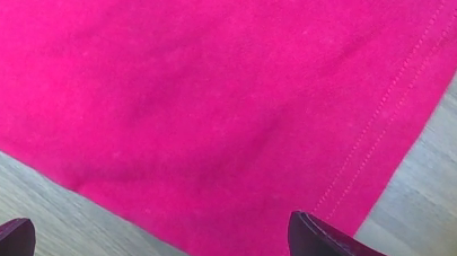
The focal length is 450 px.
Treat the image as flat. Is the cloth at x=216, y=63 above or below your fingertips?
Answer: Above.
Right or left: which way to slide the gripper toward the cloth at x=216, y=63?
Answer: Right.
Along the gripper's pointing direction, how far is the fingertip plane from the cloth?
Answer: 91 mm.
